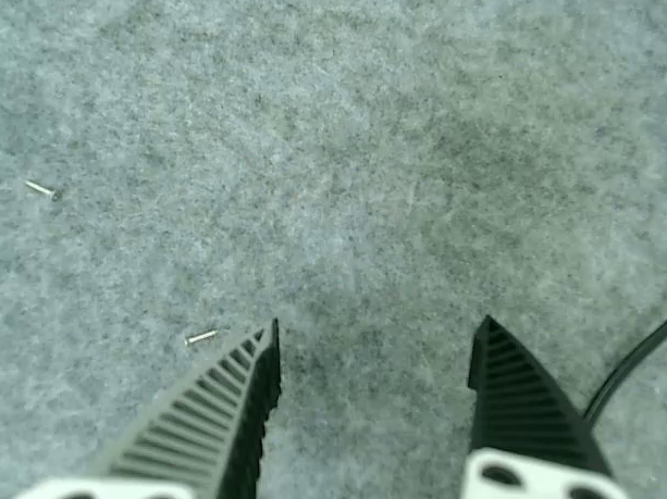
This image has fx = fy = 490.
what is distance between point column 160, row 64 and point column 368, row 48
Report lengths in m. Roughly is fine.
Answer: 0.05 m
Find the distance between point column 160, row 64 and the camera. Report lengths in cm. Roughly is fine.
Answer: 13 cm
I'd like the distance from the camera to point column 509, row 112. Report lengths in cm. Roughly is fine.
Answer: 14 cm
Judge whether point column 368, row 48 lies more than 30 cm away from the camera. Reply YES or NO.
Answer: NO
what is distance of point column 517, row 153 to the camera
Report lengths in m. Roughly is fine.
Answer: 0.14 m
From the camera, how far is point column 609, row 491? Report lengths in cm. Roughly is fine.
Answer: 7 cm
